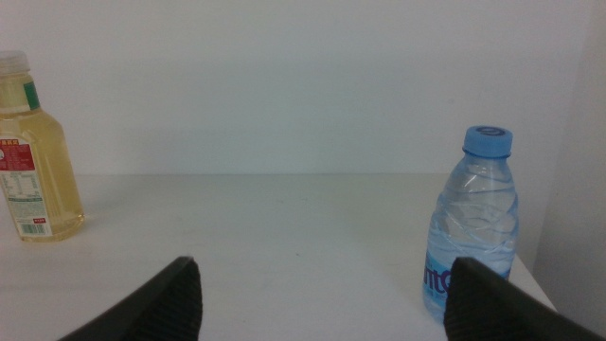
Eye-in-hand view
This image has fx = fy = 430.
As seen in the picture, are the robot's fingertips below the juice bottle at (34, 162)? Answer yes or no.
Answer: Yes.
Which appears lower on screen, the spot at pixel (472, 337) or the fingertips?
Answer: The spot at pixel (472, 337).
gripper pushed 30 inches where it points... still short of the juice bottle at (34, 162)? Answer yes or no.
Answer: No.
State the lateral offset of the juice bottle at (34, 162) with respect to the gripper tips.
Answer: 11.4 inches left.
